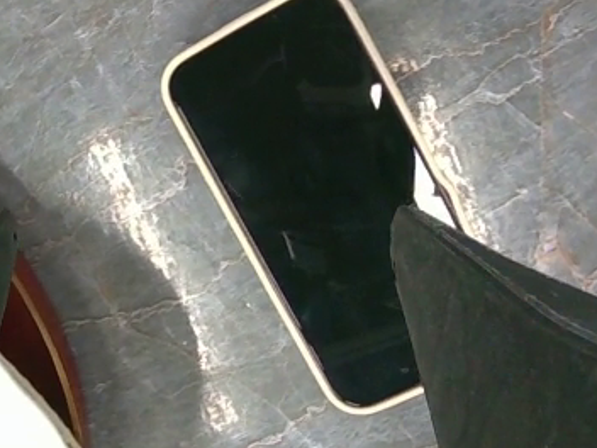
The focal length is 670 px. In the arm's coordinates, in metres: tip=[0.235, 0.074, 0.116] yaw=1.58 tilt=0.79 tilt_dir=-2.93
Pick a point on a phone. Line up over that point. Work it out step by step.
Phone: pixel (287, 107)
Spot straight below the gripper: (256, 162)
Offset right in the picture ≈ 0.011 m
Offset up in the picture ≈ 0.020 m
Picture right, in the arm's axes = (cos(yaw), sin(yaw)) = (cos(1.58), sin(1.58)) = (-0.009, 1.000)
Picture up, in the arm's axes = (-sin(yaw), cos(yaw)) = (-1.000, -0.009)
Move = offset right × picture right + offset up × picture up = 0.011 × (-0.009, 1.000) + 0.020 × (-1.000, -0.009) = (-0.020, 0.011) m
Target = tip + move = (0.235, 0.074) + (-0.020, 0.011) = (0.215, 0.085) m
Length of the move = √((-0.020)² + 0.011²) = 0.023 m
Lined up already (within 0.02 m)? 0.023 ≥ 0.02, so no
